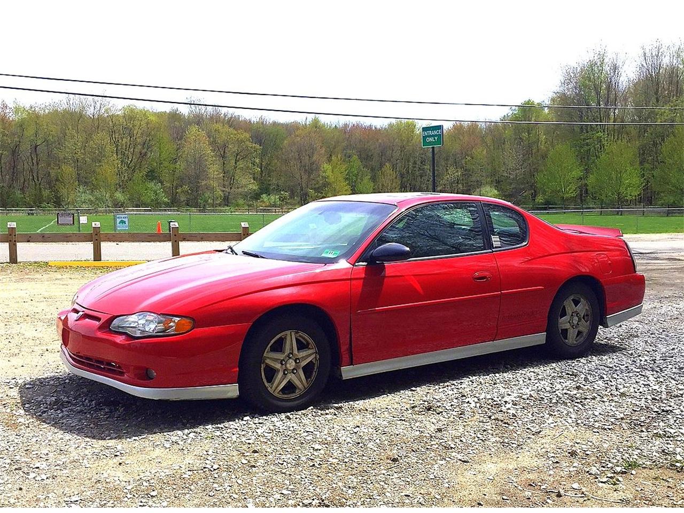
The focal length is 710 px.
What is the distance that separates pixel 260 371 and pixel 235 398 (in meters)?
0.54

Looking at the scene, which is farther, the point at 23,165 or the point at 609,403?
the point at 23,165

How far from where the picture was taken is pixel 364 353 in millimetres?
5457

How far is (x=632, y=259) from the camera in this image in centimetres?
753

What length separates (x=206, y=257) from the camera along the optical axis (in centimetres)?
615

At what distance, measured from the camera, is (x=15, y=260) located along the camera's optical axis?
678 inches

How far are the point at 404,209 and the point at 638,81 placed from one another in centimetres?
7582

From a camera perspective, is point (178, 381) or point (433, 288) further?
point (433, 288)

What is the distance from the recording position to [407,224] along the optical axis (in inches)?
235

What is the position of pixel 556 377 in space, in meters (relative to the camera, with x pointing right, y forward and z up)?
(1.85, 6.12, -1.04)

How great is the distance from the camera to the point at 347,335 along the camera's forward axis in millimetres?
5359

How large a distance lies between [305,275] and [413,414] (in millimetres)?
1280

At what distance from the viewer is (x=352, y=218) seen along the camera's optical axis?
6.09m

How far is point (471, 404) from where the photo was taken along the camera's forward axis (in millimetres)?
5312

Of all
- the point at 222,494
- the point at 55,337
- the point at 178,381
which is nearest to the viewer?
the point at 222,494

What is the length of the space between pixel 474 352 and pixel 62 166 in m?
77.3

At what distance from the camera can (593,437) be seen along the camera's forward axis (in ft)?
15.1

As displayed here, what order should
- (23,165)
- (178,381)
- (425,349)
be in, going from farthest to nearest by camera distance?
(23,165) → (425,349) → (178,381)

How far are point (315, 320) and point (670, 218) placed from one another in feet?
177

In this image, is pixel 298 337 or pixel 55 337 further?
pixel 55 337

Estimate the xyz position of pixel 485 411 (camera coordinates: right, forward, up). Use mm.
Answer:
(1043, 5156, -1129)

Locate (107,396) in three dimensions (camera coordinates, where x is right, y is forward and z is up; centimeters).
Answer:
(-183, 551, -109)

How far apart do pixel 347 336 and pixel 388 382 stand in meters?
0.84
